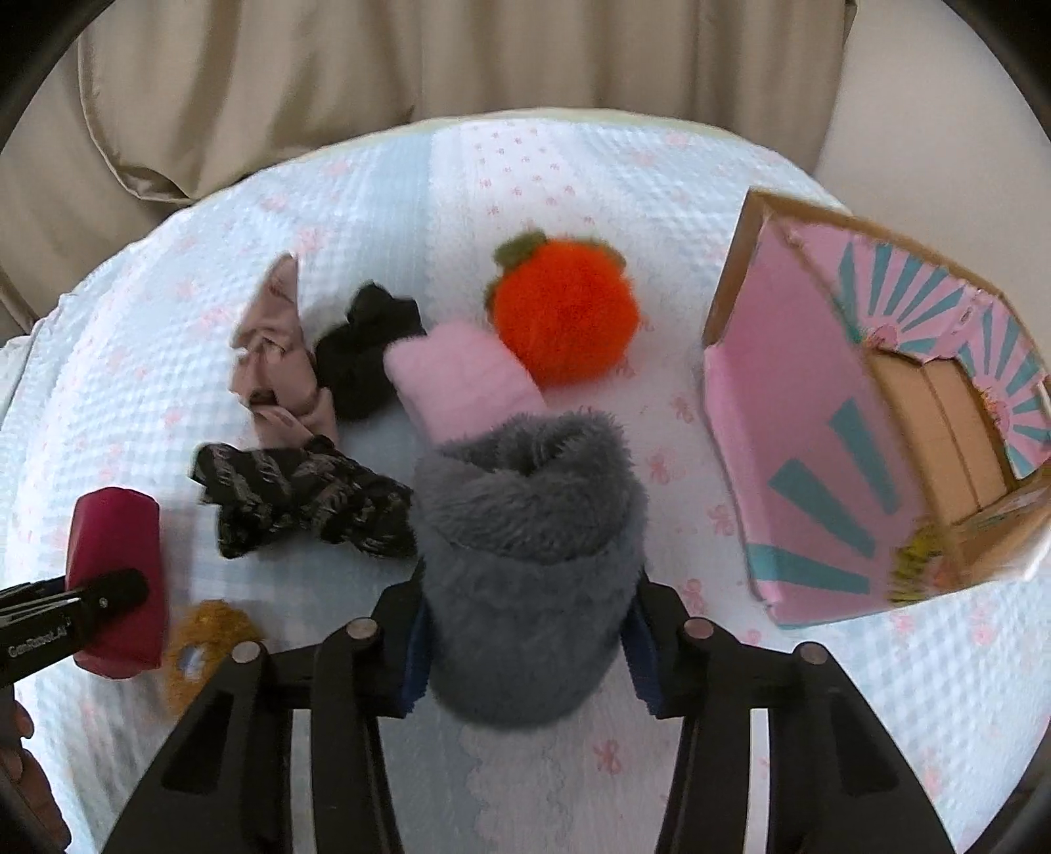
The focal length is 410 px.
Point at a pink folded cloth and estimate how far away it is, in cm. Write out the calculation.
Location: (460, 382)
Opposite edges: (404, 404), (516, 358)
Apparent size = sqrt((516 - 404)^2 + (404 - 358)^2) = 121 px
Real size: about 5.2 cm
Distance = focal length * real size / apparent size = 410 * 5.2 / 121 = 17.6 cm
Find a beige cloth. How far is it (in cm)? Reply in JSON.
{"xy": [276, 355], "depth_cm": 17.3}
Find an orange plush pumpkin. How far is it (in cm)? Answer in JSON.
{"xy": [565, 309], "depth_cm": 16.8}
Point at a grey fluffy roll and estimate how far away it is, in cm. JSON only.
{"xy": [526, 559], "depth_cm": 7.3}
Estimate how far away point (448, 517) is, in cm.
7.7
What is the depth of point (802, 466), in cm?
12.8
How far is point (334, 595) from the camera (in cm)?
16.2
